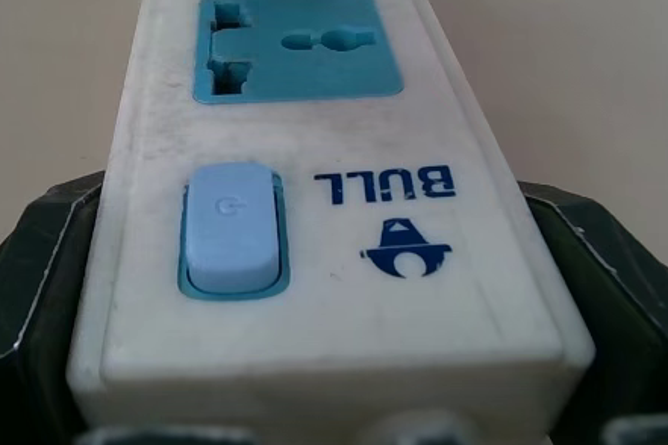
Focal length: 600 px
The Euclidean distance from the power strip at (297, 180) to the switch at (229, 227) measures 1.3 cm.
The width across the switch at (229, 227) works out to 1.1 cm.
